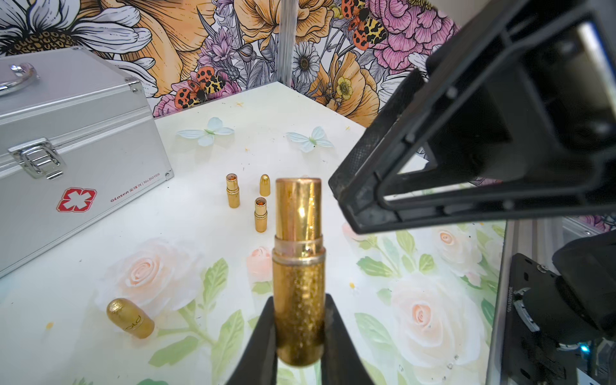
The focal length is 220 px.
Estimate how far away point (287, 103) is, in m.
0.654
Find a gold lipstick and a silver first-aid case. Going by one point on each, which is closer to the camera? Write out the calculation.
Gold lipstick: at (298, 255), depth: about 7.3 cm
Silver first-aid case: at (84, 157), depth: about 27.1 cm
Comparison: 7.3 < 27.1
Closer to the camera: gold lipstick
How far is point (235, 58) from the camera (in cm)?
63.8
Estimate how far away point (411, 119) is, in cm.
6.6
